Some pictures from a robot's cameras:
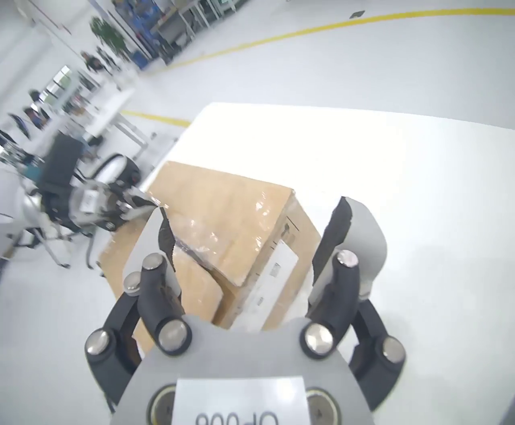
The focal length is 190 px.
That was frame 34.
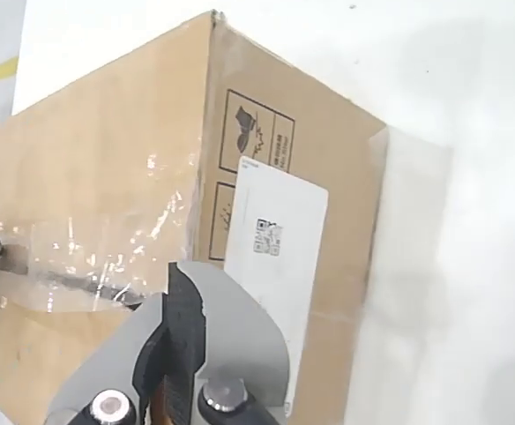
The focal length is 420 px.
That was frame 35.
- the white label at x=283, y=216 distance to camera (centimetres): 22
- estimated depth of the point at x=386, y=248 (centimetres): 29
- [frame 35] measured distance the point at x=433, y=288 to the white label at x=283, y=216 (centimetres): 11
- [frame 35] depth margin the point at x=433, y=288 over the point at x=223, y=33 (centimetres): 8
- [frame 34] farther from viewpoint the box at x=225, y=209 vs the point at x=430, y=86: point at x=430, y=86
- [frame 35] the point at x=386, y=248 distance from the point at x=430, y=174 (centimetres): 5
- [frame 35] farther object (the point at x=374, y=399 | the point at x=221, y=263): point at x=374, y=399
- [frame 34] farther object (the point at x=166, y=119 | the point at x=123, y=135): point at x=123, y=135
